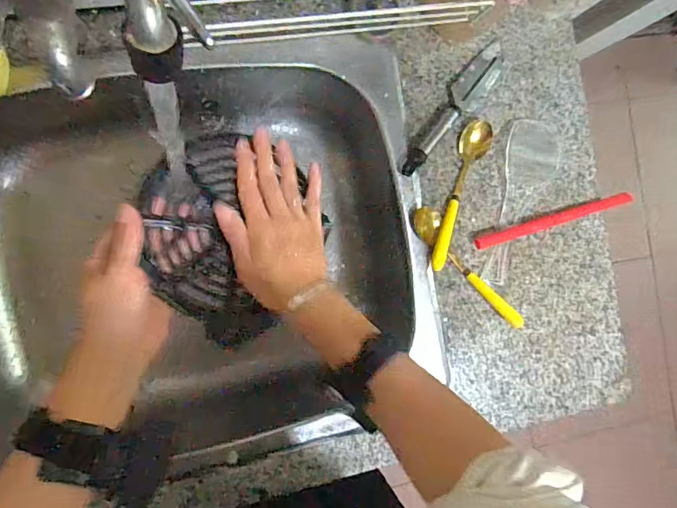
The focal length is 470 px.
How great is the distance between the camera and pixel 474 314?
1.773 ft

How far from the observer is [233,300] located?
0.421 metres

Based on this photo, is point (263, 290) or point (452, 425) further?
point (263, 290)

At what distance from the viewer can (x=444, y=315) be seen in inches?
21.15

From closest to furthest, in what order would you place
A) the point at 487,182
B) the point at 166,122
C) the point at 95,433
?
1. the point at 95,433
2. the point at 166,122
3. the point at 487,182

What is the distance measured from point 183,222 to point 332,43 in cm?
25.6

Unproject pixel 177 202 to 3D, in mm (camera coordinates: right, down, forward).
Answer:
(-137, -44, 396)

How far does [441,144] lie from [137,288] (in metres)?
0.352

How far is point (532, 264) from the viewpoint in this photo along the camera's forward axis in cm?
55.2

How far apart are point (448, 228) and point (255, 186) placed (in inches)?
8.96

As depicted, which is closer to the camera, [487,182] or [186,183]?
[186,183]

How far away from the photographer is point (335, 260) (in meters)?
0.666

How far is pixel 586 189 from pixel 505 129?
0.124 meters

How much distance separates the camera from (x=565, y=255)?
0.559m

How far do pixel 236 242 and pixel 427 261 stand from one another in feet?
0.733

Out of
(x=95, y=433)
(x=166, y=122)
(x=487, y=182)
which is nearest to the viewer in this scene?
(x=95, y=433)

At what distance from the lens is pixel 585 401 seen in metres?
0.567

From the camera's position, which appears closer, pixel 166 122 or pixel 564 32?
pixel 166 122

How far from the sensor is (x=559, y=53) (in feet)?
1.782

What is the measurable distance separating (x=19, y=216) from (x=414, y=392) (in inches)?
21.38

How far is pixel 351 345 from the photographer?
0.397 meters

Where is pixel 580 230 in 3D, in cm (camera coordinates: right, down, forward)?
(28.8, -2.9, 55.8)

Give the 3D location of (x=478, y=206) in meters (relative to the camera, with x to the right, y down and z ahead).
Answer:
(0.161, -0.056, 0.538)
